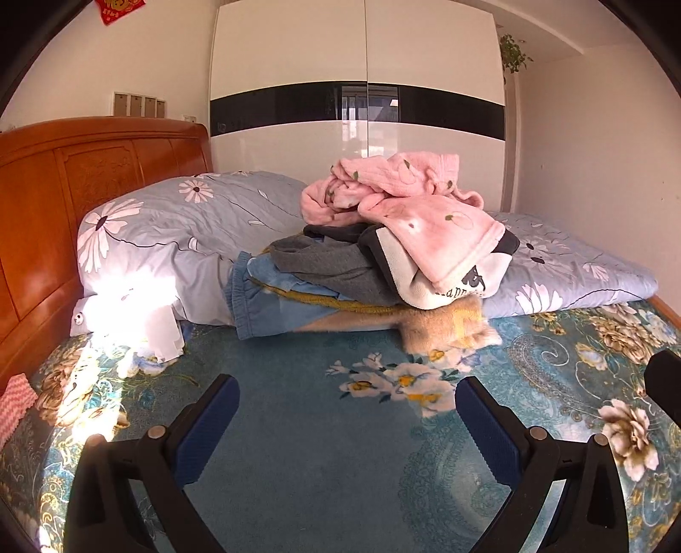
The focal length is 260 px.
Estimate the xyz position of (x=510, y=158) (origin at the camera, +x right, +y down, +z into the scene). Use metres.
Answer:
(2.256, -1.923, 2.640)

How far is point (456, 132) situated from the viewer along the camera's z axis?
1.410m

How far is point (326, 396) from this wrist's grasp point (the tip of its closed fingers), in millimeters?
230

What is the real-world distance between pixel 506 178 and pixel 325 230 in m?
3.622

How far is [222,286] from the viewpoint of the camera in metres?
0.445

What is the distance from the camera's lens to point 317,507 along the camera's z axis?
199 mm

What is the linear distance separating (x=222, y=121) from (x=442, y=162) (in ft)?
5.594

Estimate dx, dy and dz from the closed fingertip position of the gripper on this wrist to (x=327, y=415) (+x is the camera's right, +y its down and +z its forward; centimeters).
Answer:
(-2.3, 11.3, 17.7)

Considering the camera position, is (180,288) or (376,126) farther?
(376,126)

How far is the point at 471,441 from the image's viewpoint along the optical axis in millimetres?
252

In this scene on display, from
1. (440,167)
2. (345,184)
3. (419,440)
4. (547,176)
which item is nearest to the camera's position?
(419,440)

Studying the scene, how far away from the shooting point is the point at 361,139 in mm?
1462

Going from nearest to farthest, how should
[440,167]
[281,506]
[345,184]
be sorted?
1. [281,506]
2. [440,167]
3. [345,184]

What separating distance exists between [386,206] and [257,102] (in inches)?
62.80

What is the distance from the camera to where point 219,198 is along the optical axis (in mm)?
761

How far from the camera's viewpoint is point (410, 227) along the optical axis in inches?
13.87

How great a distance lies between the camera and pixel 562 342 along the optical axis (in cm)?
38.2

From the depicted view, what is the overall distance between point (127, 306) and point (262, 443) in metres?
0.451

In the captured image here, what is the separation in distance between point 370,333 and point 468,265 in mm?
204

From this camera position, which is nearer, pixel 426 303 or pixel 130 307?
pixel 426 303

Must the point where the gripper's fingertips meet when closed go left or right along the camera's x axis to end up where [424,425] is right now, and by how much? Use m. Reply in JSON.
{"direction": "right", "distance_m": 0.099}

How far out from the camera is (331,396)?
1.103ft

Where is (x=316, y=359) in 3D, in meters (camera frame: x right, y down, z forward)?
(-0.044, 0.094, 0.401)

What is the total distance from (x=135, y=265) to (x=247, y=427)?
0.415 meters

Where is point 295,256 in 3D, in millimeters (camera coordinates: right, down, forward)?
(-73, -62, 376)

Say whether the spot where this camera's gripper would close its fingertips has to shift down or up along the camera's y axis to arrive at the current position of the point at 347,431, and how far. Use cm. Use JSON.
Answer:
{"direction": "down", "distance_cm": 12.4}
